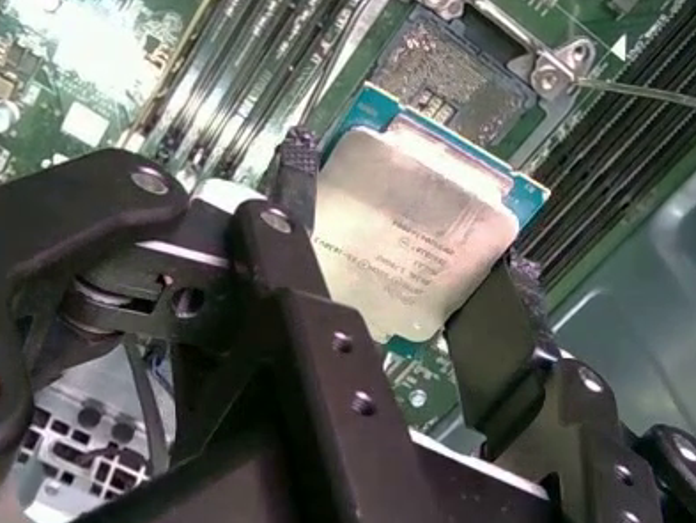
Is the surface at (654,100) further away from the camera than the surface at (314,165)? (Y/N)
Y
How far is the surface at (448,481) from me, looking through this camera? Roughly is fine.
About 0.08m
Okay, the surface at (464,110) versus the surface at (408,291): which one's closer to the camera?
The surface at (408,291)
Would the surface at (443,470) be more than 0.2m from the camera in this shot? (Y/N)
N
From where this photo was taken, how far away is the surface at (509,500)? Roughly is fine.
About 0.09m
how far the surface at (464,110) from the surface at (509,500)
Roughly is fine.
About 0.17m
